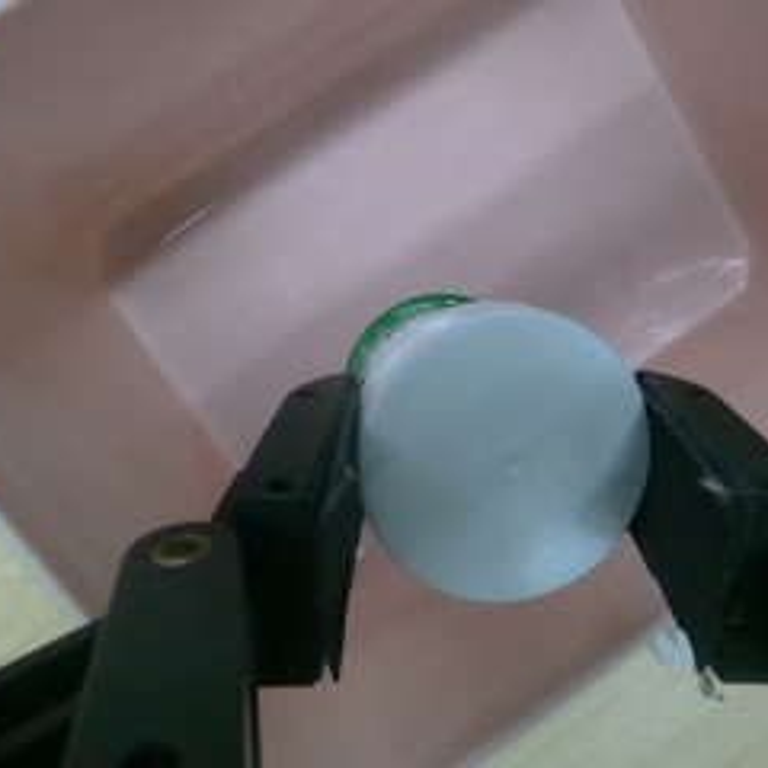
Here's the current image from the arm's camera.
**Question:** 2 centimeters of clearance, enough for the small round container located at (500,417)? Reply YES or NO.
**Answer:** NO

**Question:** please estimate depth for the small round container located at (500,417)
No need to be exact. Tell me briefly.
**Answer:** Looking through the camera, the small round container located at (500,417) is about 9 centimeters away.

